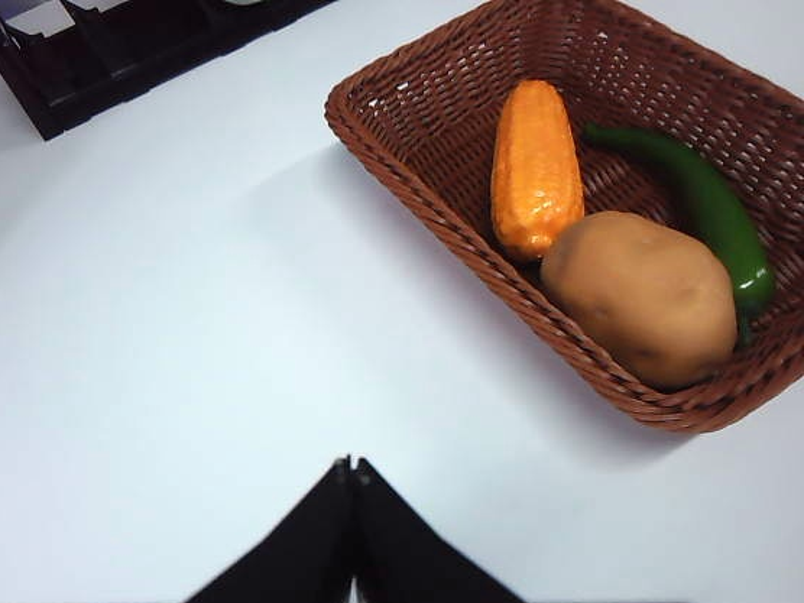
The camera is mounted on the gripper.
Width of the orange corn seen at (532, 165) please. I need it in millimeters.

47 millimetres

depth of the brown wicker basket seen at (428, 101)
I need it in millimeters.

426 millimetres

